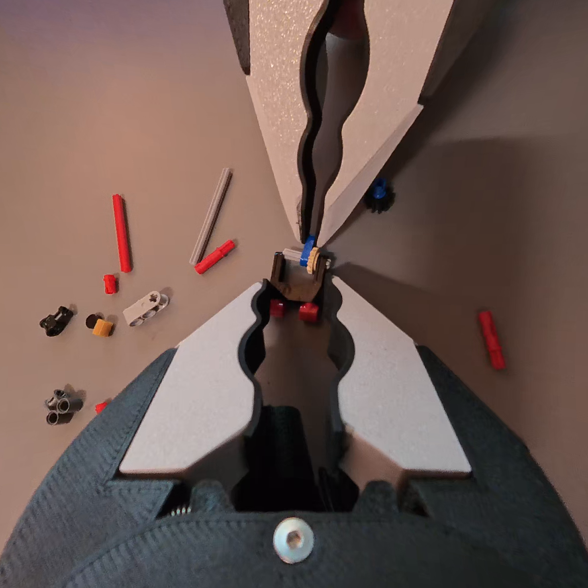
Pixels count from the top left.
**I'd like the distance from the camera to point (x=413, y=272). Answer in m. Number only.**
0.148

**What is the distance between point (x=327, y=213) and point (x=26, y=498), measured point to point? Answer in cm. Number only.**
20.1

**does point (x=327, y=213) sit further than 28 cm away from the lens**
No.

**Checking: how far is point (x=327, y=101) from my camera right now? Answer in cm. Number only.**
18.2

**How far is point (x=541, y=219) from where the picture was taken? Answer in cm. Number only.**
14.3

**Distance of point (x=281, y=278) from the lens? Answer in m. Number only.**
0.156

